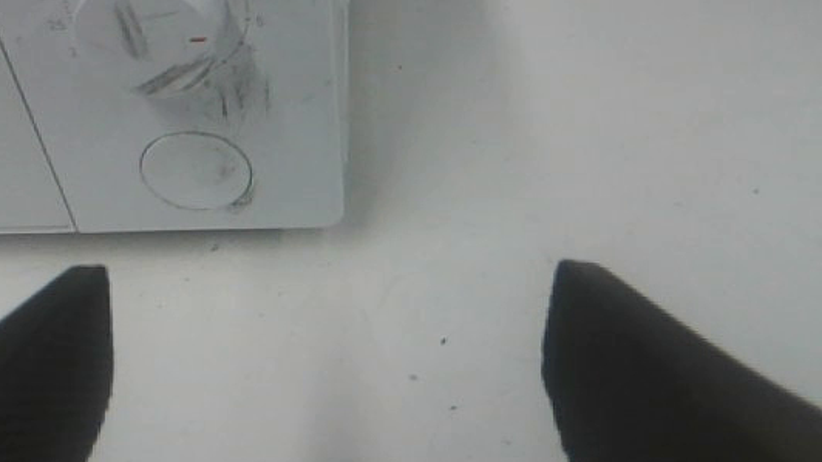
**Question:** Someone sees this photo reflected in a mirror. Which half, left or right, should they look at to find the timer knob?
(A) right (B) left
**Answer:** A

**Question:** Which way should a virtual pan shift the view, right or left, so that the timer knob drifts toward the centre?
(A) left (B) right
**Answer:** A

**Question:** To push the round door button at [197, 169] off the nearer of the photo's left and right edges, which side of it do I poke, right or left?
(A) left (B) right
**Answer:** B

